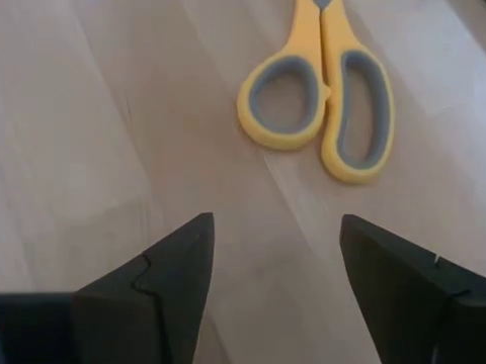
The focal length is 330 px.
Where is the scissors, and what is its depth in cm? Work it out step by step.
Position in the image: (323, 44)
Edges: (269, 57), (394, 113)
Size in the image = sqrt((394 - 269)^2 + (113 - 57)^2) = 137 px
Real size ≈ 6.4 cm
Depth = focal length * real size / size in the image = 330 * 6.4 / 137 = 15.4 cm
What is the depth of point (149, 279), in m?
0.064
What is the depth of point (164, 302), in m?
0.064
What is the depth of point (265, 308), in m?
0.121
